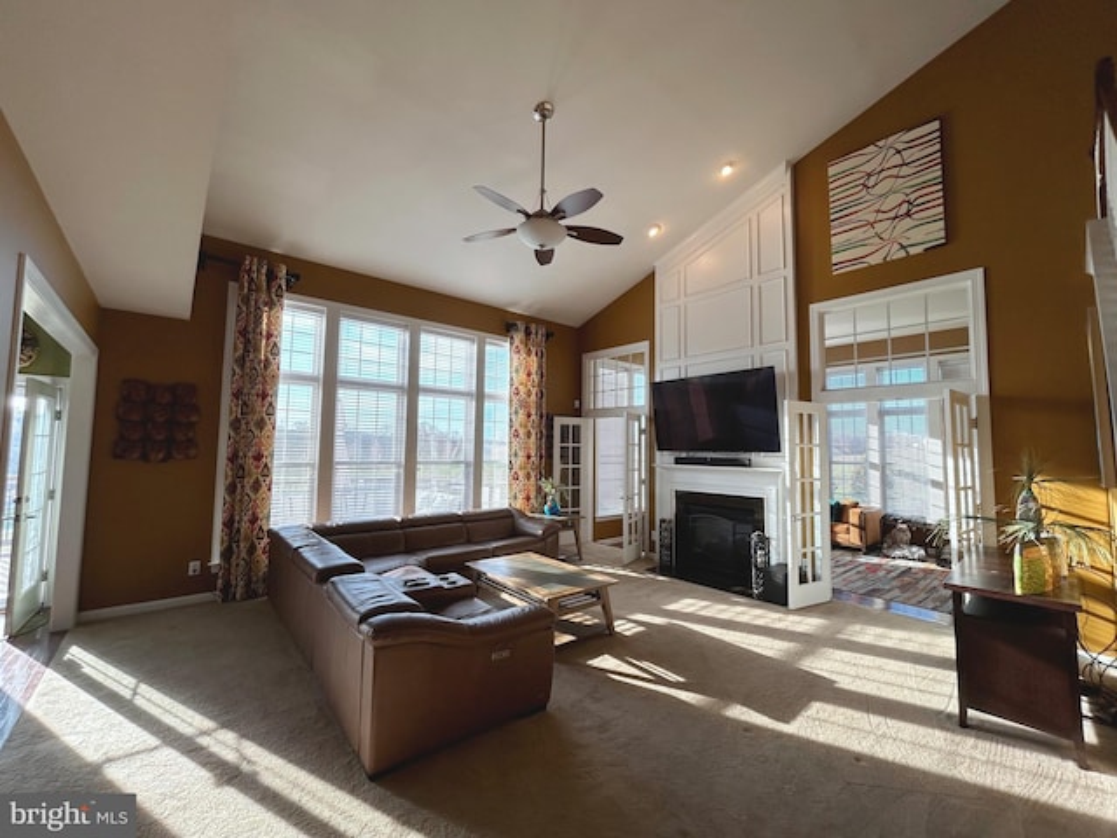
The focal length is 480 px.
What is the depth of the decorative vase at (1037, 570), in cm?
228.7
